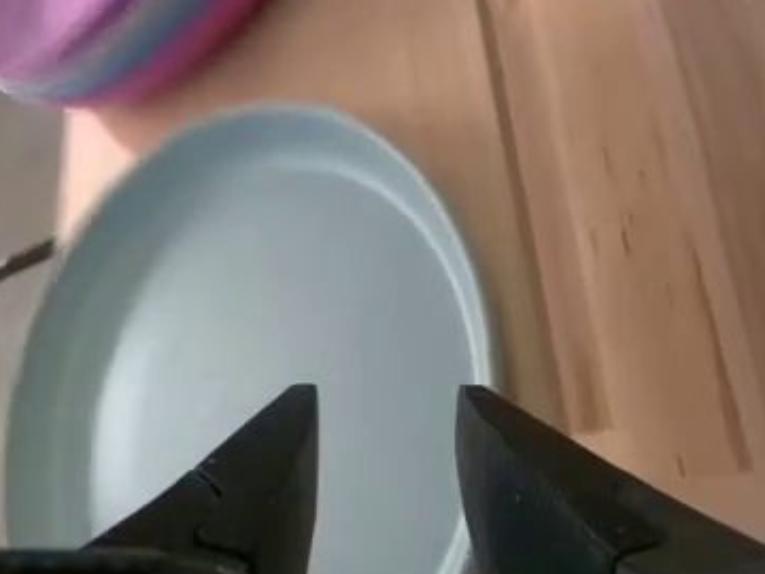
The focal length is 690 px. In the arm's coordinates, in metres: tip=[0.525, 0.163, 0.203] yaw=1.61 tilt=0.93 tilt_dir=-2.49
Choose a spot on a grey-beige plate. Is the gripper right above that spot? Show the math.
Grey-beige plate: at (266, 273)
Going straight down, the gripper lands at: (693, 499)
Offset right in the image ≈ -0.080 m
Offset up in the image ≈ 0.063 m
Image right, in the arm's axes = (cos(yaw), sin(yaw)) = (cos(1.61), sin(1.61)) = (-0.039, 0.999)
Image up, in the arm's axes = (-sin(yaw), cos(yaw)) = (-0.999, -0.039)
Move = offset right · image right + offset up · image up = -0.080 · (-0.039, 0.999) + 0.063 · (-0.999, -0.039) = (-0.060, -0.082) m
Target = tip + move = (0.525, 0.163) + (-0.060, -0.082) = (0.465, 0.081) m
Distance to move = √((-0.060)² + (-0.082)²) = 0.102 m
Lined up (within 0.02 m)? 0.102 ≥ 0.02, so no
